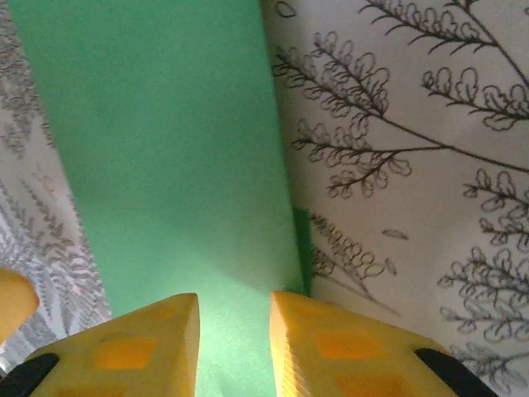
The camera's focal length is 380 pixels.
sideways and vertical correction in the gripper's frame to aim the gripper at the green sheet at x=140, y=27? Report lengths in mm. Left 23 mm and up 63 mm
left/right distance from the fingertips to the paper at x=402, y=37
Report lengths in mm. Right 29 mm
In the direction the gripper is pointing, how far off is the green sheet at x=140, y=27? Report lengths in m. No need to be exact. 0.03 m
